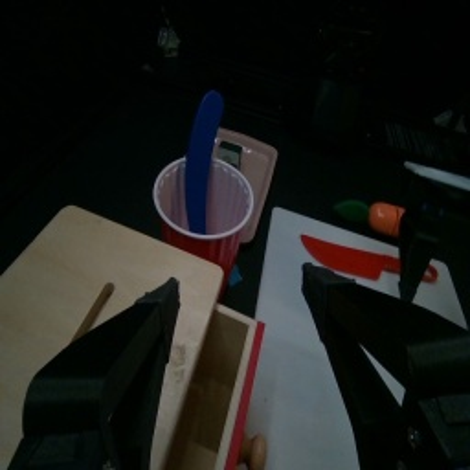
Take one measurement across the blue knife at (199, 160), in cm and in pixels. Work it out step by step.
Actual size ≈ 2.4 cm
Opposite edges: (185, 159), (209, 162)
Apparent size = √((209 − 185)² + (162 − 159)²) = 24 px
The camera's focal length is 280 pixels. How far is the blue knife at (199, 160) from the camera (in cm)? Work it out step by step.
Depth = focal length × actual size ÷ apparent size = 280 × 2.4 ÷ 24 = 28.0 cm
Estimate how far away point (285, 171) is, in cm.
49.2
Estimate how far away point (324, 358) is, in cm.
30.2
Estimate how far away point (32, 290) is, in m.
0.19
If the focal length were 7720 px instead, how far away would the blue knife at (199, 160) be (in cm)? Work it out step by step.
Depth = focal length × actual size ÷ apparent size = 7720 × 2.4 ÷ 24 = 772.0 cm
